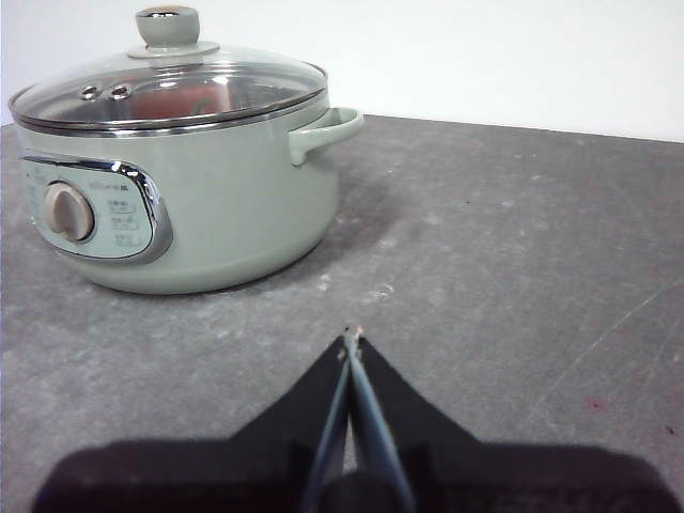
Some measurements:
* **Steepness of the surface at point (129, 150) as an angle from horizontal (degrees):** 81
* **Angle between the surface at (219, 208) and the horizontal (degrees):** 88
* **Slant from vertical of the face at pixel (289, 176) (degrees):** 0
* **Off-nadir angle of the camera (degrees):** 59
